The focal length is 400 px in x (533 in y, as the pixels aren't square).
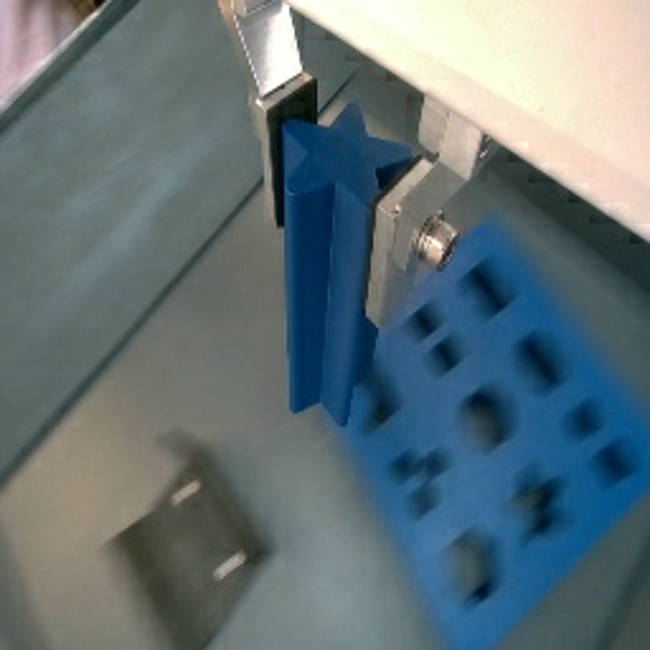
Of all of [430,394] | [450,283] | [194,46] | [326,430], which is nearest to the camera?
[430,394]

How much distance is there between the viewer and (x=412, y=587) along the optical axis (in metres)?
0.374

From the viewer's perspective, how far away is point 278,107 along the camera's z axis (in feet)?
0.419

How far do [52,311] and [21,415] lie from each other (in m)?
0.099

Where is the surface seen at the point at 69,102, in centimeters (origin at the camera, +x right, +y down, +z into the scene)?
(-27.8, -18.7, 44.0)

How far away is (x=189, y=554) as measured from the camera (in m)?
0.405

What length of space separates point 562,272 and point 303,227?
0.424 m

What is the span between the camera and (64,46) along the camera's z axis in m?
0.434

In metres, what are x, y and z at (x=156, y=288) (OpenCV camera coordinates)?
(-0.204, -0.035, 0.498)

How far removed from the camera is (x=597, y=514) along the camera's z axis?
0.326 m

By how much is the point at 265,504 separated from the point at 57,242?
326mm

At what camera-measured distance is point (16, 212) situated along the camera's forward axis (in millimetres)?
434

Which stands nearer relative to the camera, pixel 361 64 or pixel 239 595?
pixel 239 595

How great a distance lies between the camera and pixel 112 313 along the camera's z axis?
18.98 inches

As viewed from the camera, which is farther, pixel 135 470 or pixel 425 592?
pixel 135 470

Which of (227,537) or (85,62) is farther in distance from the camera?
(85,62)

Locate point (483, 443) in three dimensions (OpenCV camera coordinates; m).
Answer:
(0.167, 0.089, 0.397)

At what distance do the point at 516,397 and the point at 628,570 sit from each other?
0.150 meters

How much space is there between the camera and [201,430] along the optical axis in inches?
17.68

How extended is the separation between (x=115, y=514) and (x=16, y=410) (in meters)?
0.154

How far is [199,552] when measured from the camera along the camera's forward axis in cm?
40.4

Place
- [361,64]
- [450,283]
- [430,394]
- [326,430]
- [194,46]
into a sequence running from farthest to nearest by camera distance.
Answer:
[361,64] → [194,46] → [326,430] → [450,283] → [430,394]

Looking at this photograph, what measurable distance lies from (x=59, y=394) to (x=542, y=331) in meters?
0.536
